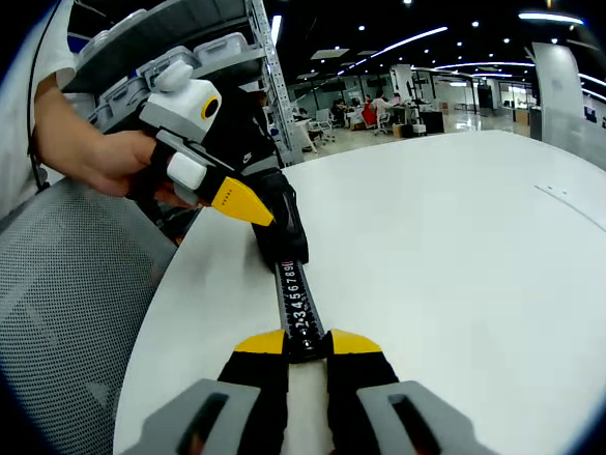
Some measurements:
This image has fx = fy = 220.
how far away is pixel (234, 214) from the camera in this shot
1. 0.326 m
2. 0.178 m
2
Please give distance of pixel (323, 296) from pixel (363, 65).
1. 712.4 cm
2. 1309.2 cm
1
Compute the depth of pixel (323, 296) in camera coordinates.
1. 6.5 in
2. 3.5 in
1
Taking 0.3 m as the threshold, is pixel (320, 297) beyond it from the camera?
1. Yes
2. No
2
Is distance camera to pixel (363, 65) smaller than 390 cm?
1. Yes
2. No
2
